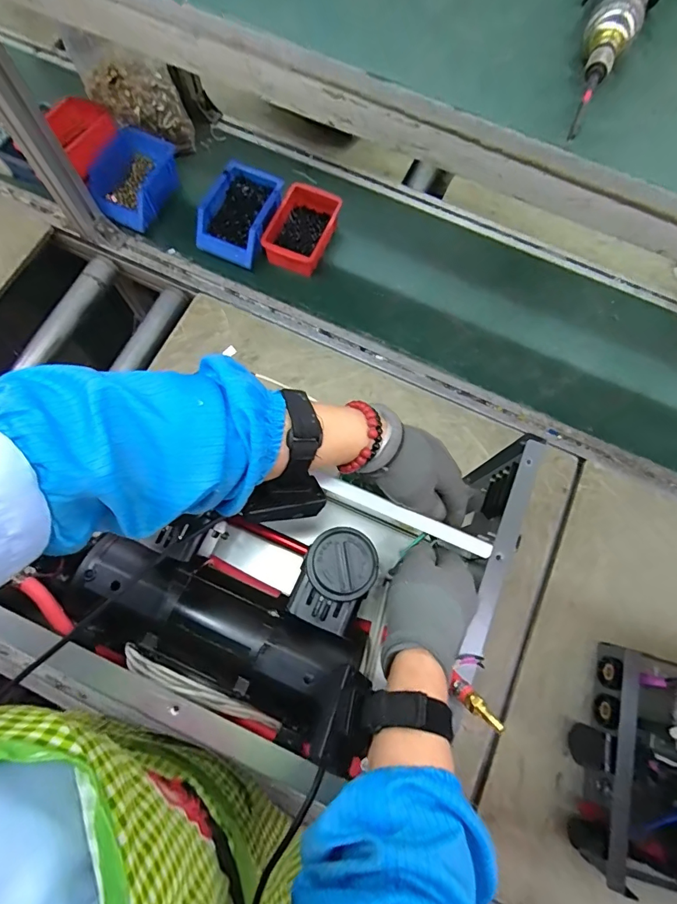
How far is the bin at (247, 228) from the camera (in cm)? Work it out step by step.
Endpoints: (256, 169), (218, 258)
True span ~ 17.1 cm
Apparent span = sqrt((256 - 218)**2 + (258 - 169)**2) = 97 px
Focal length ~ 440 px
Depth = focal length * true span / apparent span = 440 * 17.1 / 97 = 77.6 cm
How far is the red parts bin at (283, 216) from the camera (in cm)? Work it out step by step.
Endpoints: (321, 189), (281, 268)
True span ~ 15.9 cm
Apparent span = sqrt((321 - 281)**2 + (268 - 189)**2) = 89 px
Depth = focal length * true span / apparent span = 440 * 15.9 / 89 = 78.6 cm
